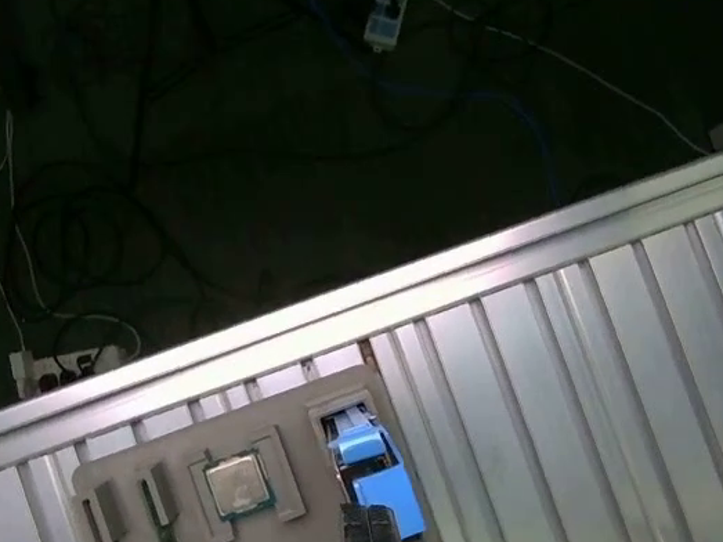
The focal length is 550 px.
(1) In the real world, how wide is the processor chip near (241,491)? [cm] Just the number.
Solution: 3.3
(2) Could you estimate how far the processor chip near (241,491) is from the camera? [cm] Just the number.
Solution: 33.8
